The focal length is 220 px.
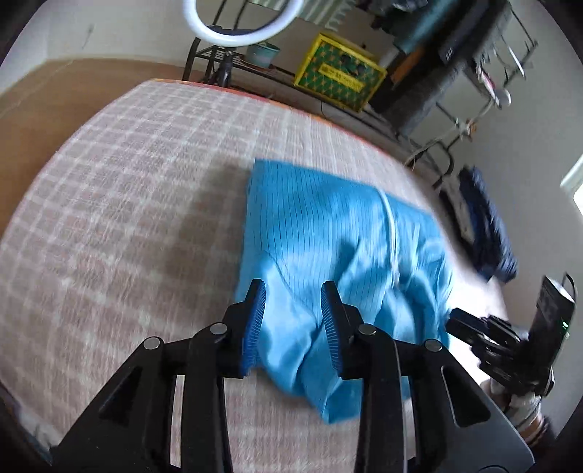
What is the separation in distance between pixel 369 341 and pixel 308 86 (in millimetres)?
995

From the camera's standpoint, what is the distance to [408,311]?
0.665 ft

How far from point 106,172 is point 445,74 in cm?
106.5

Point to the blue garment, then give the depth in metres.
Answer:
[338, 250], 0.198 metres

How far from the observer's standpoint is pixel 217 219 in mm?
229

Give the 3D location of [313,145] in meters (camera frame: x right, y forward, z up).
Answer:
(0.040, 0.394, 0.159)

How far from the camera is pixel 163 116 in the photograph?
293 mm

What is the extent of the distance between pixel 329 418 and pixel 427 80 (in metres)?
1.059

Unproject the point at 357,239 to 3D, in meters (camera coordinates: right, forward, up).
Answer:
(0.063, 0.209, -0.008)

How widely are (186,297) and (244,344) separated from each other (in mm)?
128

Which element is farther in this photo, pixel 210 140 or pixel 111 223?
pixel 210 140

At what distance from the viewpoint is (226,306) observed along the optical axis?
0.597 feet

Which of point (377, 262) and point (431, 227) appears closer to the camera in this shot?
point (377, 262)

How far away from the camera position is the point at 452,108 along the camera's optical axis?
1.044m

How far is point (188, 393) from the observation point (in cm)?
4.4

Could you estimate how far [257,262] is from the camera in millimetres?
162

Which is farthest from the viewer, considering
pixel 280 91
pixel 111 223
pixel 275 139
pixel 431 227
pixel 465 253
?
pixel 280 91

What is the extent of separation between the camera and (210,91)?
0.390 metres
